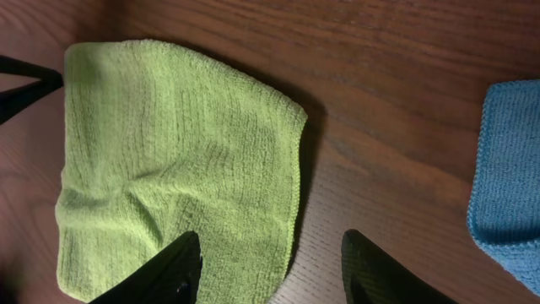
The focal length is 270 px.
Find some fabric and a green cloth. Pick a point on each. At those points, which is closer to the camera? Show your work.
Fabric: pixel (504, 197), depth ≈ 14.8 cm
Green cloth: pixel (182, 131), depth ≈ 24.7 cm
Compare the depths: 14.8 < 24.7
Closer: fabric
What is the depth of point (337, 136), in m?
0.189
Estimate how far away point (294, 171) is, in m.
0.194
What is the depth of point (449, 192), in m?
0.162
